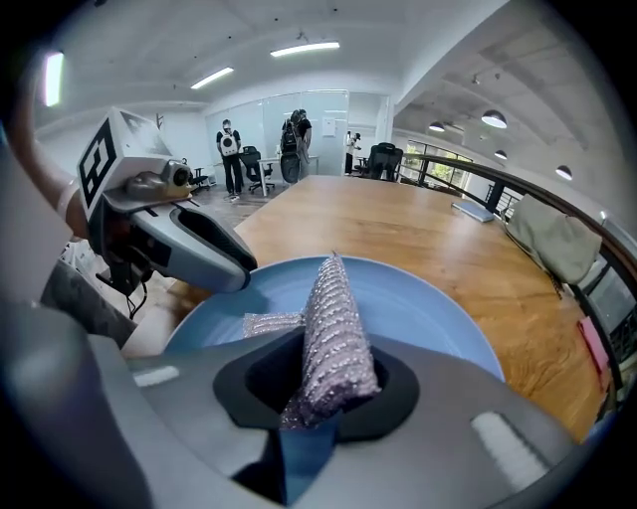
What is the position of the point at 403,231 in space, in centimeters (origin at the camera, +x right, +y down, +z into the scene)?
(16.8, -4.7, 27.4)

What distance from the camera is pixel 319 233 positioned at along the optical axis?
0.260 meters

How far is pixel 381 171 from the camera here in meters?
2.082

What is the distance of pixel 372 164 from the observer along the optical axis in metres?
2.112

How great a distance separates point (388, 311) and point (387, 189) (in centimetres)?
56.1

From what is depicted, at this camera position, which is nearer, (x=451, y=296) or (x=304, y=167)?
(x=451, y=296)

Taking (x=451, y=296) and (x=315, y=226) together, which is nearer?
(x=451, y=296)

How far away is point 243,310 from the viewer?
0.407 ft

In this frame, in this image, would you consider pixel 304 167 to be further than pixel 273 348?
Yes

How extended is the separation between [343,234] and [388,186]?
500 mm

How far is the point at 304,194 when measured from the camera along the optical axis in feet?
1.471

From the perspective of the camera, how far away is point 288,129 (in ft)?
5.433

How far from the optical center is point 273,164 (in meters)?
3.197

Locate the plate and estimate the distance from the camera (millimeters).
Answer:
(428,313), 116 millimeters

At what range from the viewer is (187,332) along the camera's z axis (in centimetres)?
8.7

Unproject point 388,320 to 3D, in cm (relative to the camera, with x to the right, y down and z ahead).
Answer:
(6.4, 6.1, 12.5)

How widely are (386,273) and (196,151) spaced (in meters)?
5.512

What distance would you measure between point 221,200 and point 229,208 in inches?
26.88

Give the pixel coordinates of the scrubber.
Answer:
[333, 323]
